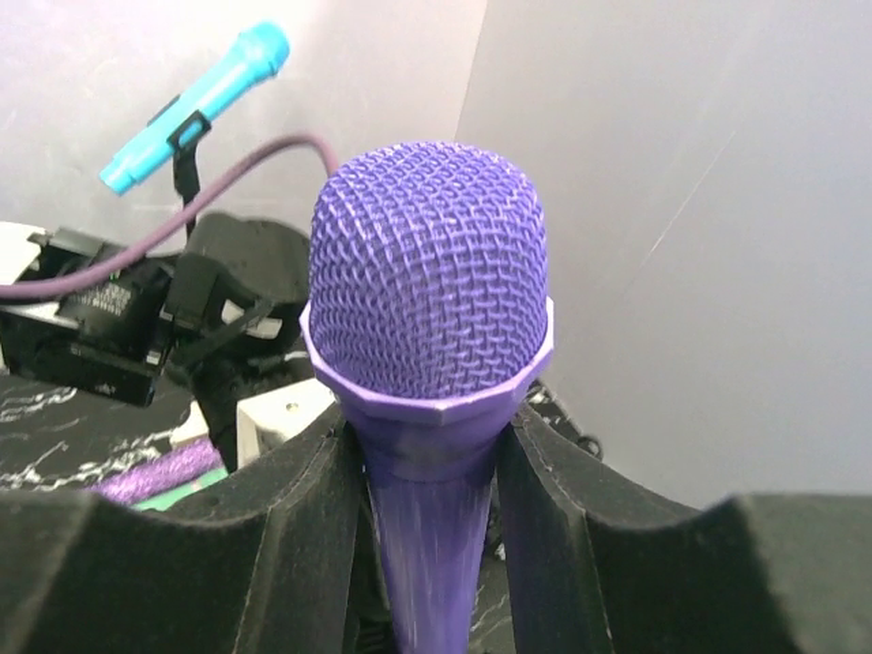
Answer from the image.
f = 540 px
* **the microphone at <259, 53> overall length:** 9.1 in.
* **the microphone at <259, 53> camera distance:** 21.2 in.
